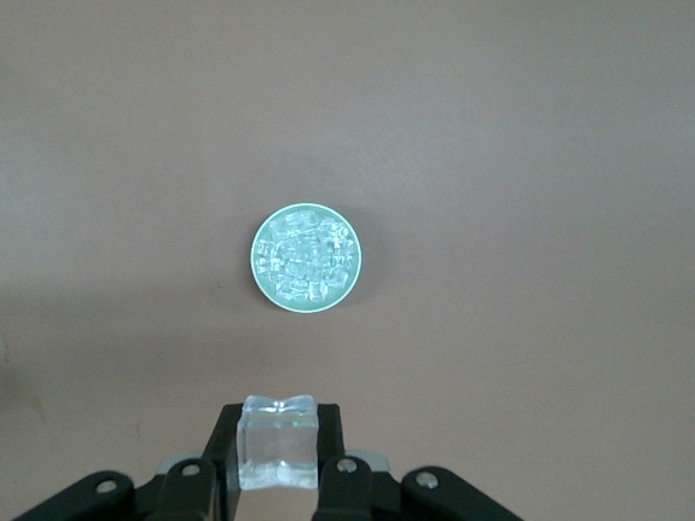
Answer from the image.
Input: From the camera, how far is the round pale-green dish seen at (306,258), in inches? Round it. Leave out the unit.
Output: 23
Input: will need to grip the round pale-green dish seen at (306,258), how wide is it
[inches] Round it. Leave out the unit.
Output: 5
